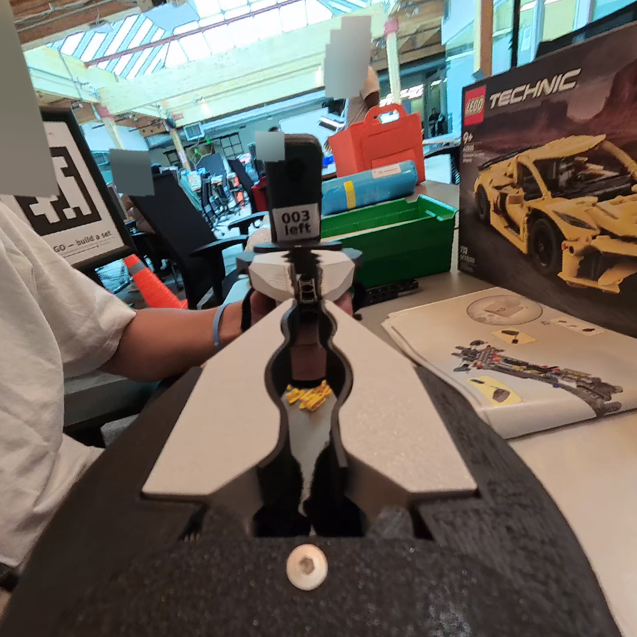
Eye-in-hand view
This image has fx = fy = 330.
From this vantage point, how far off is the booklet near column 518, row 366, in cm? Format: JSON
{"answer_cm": 31.8}
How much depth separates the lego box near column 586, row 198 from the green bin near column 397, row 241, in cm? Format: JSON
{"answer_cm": 21.2}
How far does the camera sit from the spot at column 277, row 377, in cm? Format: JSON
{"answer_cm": 9.8}
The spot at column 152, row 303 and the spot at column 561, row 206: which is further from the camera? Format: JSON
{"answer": "spot at column 152, row 303"}
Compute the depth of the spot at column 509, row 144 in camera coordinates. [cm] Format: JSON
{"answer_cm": 42.0}
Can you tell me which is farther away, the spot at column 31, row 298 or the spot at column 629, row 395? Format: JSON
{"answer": "spot at column 31, row 298"}
